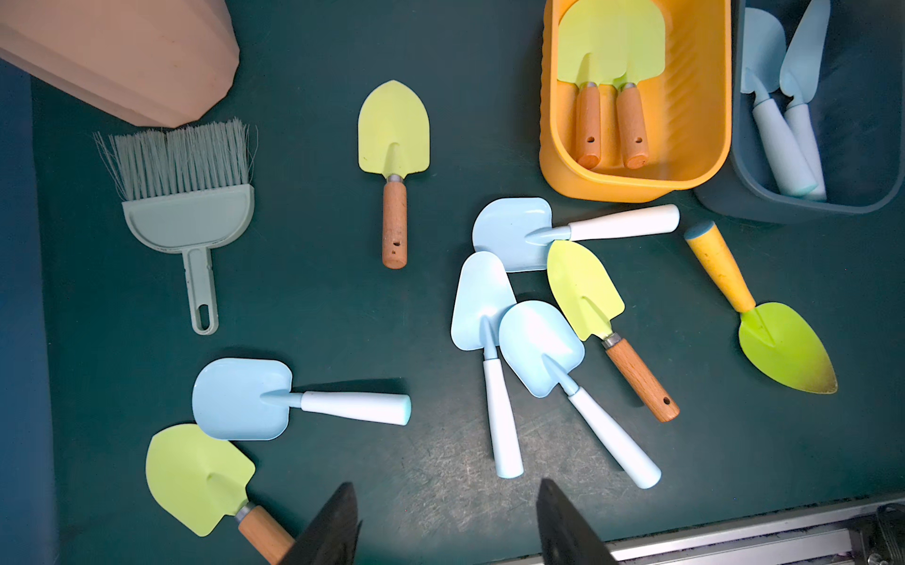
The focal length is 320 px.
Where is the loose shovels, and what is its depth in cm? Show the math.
Pixel: (538, 342)
Edge pixels: (512, 307), (639, 487)
Size in pixels = sqrt((639 - 512)**2 + (487 - 307)**2) = 220 px
Real size ~ 19.9 cm
Distance = focal length * real size / size in pixels = 320 * 19.9 / 220 = 28.9 cm
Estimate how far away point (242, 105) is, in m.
0.322
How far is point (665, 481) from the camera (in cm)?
32.5
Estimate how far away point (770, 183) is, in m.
0.339
